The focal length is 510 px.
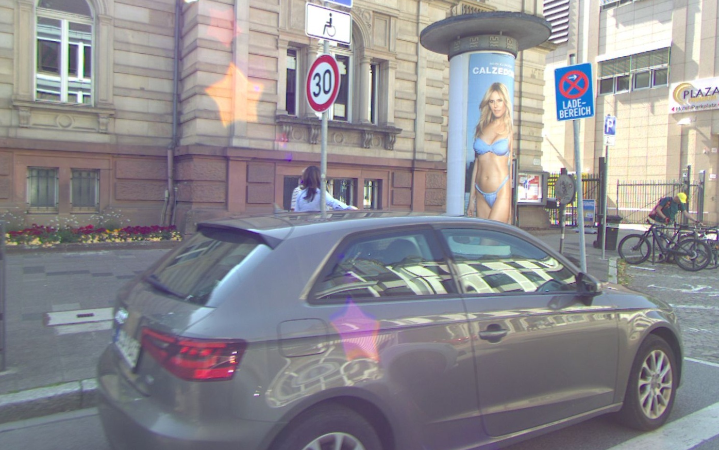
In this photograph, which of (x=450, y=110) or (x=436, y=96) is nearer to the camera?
(x=450, y=110)

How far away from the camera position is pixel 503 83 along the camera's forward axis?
31.3ft

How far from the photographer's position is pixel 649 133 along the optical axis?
2661 centimetres

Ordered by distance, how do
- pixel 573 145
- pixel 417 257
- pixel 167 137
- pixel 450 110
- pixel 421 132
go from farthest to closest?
pixel 573 145
pixel 421 132
pixel 167 137
pixel 450 110
pixel 417 257

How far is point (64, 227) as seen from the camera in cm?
948

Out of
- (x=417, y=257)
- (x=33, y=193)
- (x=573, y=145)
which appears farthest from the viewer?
(x=573, y=145)

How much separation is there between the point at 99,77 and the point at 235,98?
3000mm

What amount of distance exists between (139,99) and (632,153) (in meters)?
24.9

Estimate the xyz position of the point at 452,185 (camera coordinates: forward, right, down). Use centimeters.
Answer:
(964, 171, -71)

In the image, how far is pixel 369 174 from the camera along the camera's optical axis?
1346cm

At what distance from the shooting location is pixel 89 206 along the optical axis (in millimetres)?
10913

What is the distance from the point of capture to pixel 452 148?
9.67m

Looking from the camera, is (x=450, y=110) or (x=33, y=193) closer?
(x=450, y=110)

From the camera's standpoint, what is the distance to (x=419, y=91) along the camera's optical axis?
46.3 feet

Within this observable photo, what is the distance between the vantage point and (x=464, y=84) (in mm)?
9451

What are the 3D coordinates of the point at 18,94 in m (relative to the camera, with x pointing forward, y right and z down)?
(9.72, -6.97, -2.56)

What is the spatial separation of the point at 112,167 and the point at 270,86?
4.00 meters

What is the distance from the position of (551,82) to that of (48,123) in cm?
968

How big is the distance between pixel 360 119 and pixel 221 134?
3718 mm

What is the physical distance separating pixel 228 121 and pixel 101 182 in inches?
123

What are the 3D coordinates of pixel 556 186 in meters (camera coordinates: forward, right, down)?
(11.15, 4.14, -0.80)

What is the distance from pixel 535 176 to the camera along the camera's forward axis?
19.0 meters

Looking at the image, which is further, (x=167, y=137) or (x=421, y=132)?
(x=421, y=132)
